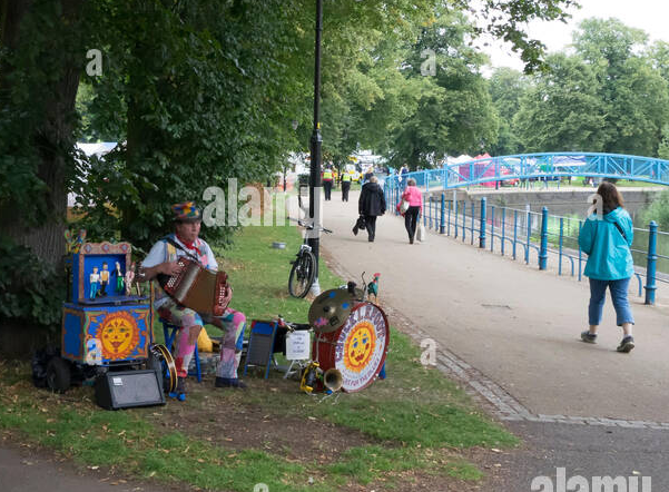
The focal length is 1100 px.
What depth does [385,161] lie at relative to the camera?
259 feet

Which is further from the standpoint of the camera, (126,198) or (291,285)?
(291,285)

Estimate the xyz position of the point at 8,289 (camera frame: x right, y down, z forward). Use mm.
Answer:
(-2851, 384, 9454)

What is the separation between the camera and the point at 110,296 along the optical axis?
880 cm

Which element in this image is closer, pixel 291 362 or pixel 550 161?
pixel 291 362

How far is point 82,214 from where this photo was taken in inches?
438

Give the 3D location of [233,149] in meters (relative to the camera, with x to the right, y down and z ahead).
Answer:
(-1.29, -1.22, 13.91)

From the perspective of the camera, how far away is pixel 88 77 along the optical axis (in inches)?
399

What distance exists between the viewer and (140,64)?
11.1 metres

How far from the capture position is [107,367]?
8869 mm

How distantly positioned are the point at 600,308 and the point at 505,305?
11.6 ft

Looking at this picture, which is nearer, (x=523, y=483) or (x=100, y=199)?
(x=523, y=483)

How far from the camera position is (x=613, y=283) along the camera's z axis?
1322 cm

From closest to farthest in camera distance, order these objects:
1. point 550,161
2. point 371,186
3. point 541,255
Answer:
point 541,255, point 371,186, point 550,161

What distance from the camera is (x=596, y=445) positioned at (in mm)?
8433

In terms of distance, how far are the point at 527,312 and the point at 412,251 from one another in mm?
9869

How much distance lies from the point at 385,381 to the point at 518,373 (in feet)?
5.46

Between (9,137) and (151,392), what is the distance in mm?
2455

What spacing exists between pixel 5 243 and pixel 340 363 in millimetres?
3072

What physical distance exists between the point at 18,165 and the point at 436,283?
466 inches

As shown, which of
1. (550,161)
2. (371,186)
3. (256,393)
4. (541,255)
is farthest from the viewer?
(550,161)

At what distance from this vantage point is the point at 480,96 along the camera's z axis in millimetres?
72662

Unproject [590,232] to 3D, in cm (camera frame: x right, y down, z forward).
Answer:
(300, -16, 1320)
